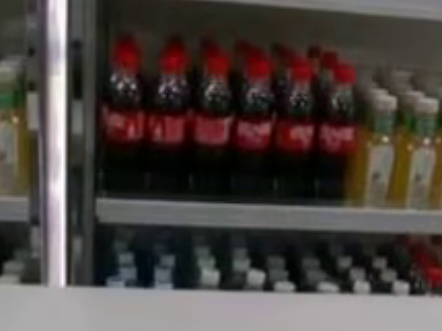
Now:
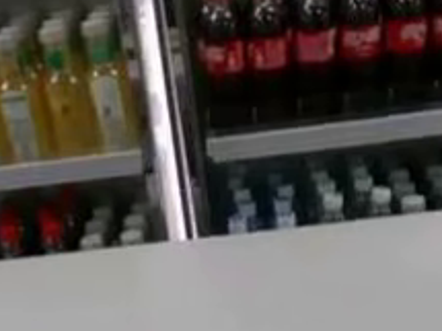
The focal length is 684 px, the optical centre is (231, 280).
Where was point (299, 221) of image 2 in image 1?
[178, 288]
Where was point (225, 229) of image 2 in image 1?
[105, 286]
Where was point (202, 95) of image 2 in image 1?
[99, 157]
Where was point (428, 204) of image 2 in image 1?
[299, 290]
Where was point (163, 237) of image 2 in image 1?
[43, 285]
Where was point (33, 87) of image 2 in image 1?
out of view
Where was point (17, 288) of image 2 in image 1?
out of view
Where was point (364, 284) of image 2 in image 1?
out of view
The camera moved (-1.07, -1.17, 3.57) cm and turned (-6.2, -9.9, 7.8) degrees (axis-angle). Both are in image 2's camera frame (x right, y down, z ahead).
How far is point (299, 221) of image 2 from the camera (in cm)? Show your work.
Same point in image 1: (178, 288)
Lens distortion: small
Corrected for the turn = (178, 288) rotated by (6.2, 9.9, -7.8) degrees = (293, 213)
Disparity in y = 213 - 221 = -8 px, too small to triangulate
Depth ≈ 120.8 cm
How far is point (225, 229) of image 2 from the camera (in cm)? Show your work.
Same point in image 1: (105, 286)
Lens distortion: small
Corrected for the turn = (105, 286) rotated by (6.2, 9.9, -7.8) degrees = (221, 221)
Disparity in y = 221 - 229 = -8 px, too small to triangulate
Depth ≈ 126.0 cm
